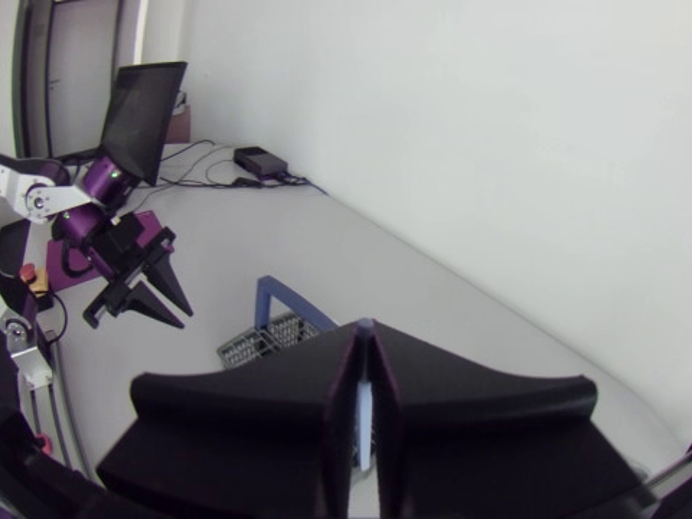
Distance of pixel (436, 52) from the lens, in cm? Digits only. 66.9
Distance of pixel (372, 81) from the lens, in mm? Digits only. 838
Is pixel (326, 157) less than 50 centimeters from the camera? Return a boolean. False
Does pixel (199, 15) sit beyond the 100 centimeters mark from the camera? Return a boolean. True
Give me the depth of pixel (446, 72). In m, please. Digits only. 0.672
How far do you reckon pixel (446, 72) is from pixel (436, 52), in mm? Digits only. 62
